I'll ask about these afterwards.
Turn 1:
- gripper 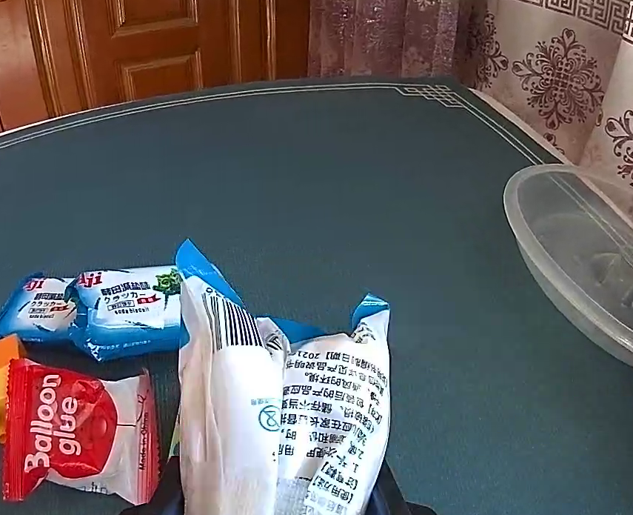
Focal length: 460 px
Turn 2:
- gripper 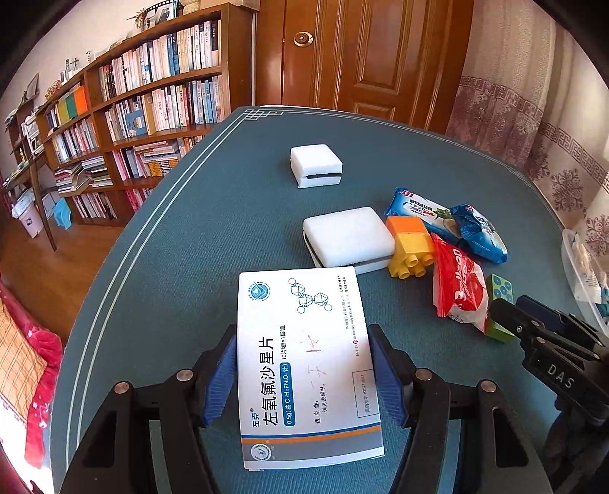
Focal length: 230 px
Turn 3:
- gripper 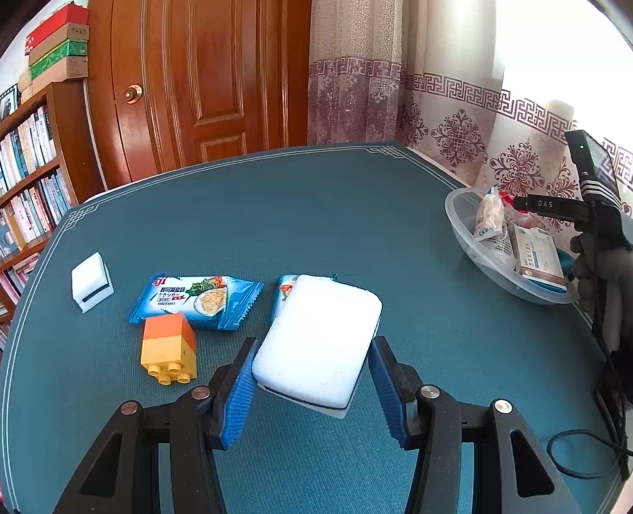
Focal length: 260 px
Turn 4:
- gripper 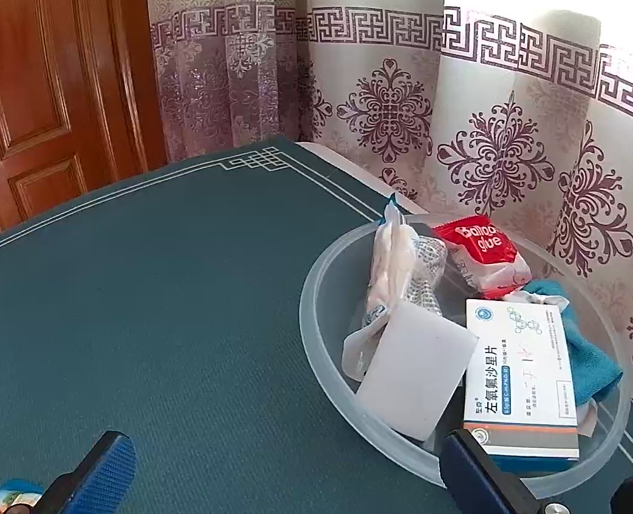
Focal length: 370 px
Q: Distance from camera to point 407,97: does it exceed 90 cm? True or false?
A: False.
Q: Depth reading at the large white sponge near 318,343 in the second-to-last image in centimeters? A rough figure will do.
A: Approximately 10 cm.
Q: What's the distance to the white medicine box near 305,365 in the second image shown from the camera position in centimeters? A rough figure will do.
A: Approximately 10 cm.
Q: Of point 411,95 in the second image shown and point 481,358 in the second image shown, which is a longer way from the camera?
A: Point 411,95 in the second image shown.
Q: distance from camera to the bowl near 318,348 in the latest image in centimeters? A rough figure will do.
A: Approximately 18 cm.
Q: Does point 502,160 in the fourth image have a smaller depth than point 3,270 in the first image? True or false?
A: False.
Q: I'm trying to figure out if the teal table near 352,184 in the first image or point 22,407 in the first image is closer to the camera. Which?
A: Point 22,407 in the first image.
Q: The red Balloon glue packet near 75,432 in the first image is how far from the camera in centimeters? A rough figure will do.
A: Approximately 16 cm.
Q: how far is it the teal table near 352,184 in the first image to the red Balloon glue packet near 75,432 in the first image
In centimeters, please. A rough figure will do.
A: Approximately 28 cm.
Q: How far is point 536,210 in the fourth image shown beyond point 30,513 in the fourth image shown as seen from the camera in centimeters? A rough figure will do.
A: Approximately 31 cm.
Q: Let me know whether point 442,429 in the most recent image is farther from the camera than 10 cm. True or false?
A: True.
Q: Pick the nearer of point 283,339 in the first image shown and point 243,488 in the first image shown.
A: Point 243,488 in the first image shown.
